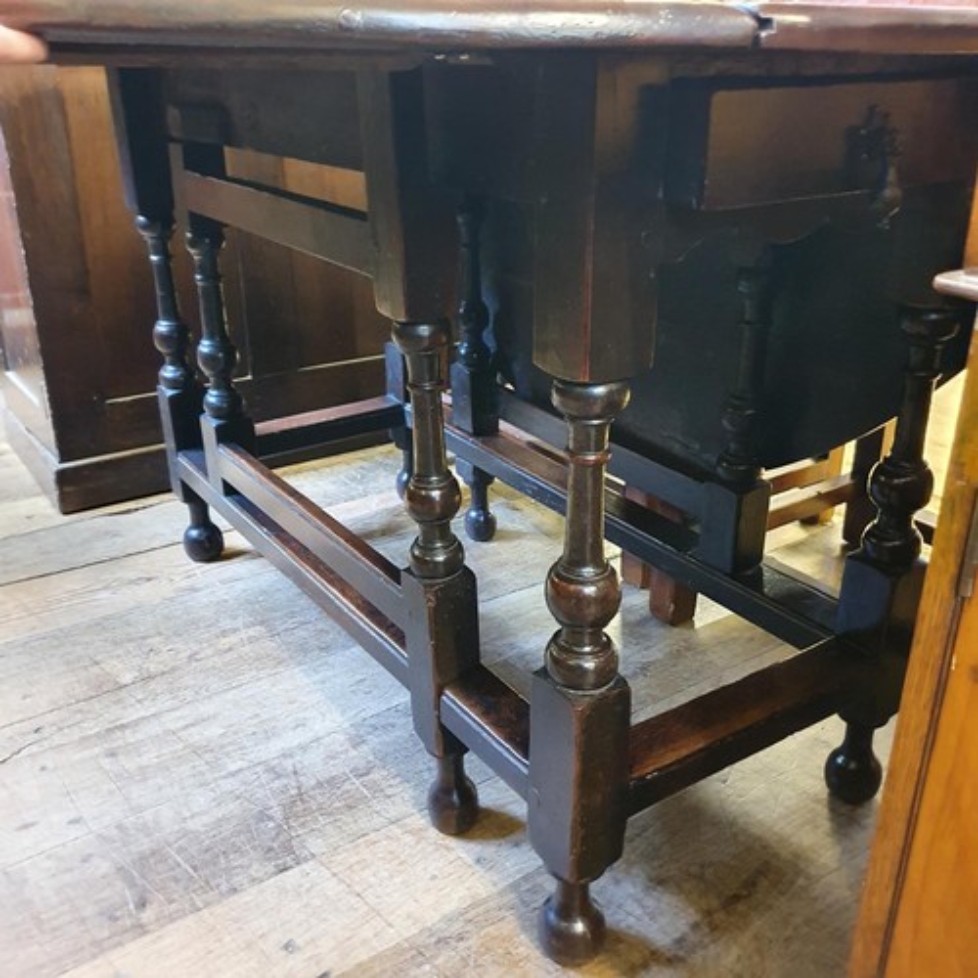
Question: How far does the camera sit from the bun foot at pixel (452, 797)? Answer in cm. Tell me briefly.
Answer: That's 146 centimeters.

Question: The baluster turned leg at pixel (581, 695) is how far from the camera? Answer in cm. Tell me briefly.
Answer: Roughly 125 centimeters.

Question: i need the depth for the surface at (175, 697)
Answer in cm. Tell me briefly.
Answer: The camera is 169 centimeters from the surface at (175, 697).

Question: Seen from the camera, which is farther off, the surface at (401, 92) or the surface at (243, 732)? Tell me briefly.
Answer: The surface at (243, 732).

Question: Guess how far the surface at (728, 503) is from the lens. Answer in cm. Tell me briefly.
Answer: I'd say 161 centimeters.

